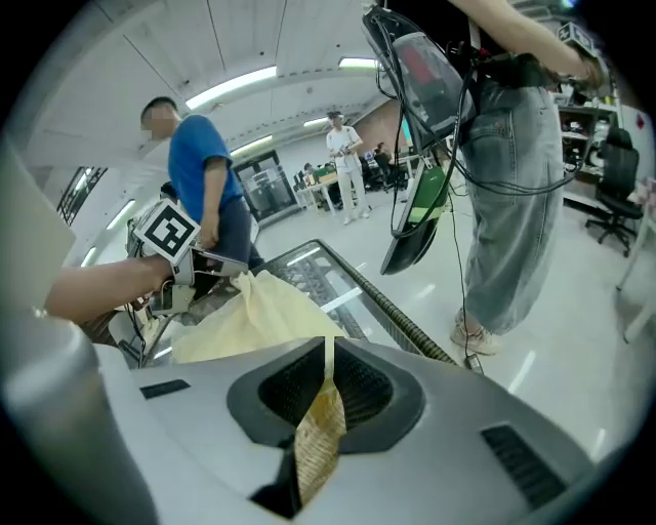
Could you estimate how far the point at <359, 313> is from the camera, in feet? 0.7
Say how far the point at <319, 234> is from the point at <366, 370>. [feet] 8.5
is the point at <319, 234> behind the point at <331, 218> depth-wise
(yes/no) no
